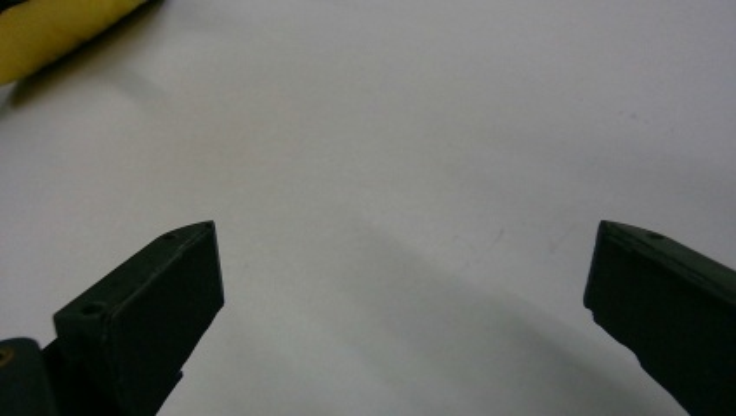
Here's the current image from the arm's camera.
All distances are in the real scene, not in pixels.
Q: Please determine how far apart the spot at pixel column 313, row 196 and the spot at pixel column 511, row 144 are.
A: 3.7 inches
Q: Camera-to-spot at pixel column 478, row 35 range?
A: 8.6 inches
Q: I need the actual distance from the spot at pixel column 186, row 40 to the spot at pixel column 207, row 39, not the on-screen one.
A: 0.9 inches
